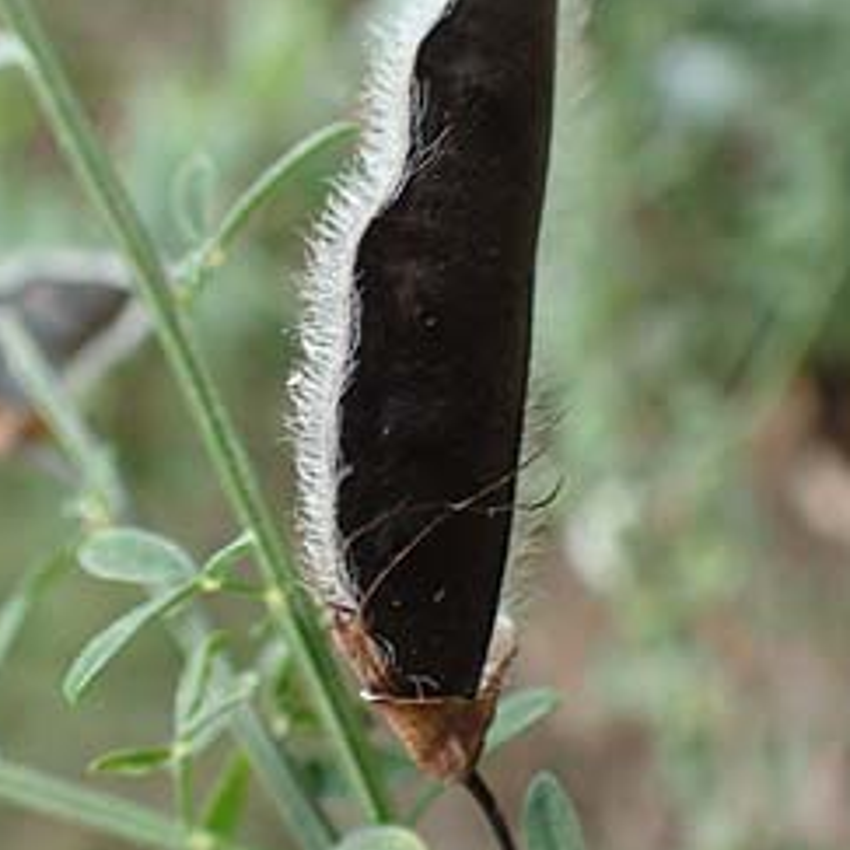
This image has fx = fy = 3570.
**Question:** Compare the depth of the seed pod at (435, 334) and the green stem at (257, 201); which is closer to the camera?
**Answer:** seed pod

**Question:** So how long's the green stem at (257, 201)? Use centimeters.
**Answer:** 1.1

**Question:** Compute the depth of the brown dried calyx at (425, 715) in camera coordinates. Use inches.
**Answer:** 5.9

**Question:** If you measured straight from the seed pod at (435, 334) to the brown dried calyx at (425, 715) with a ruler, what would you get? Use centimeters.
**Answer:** 1.7

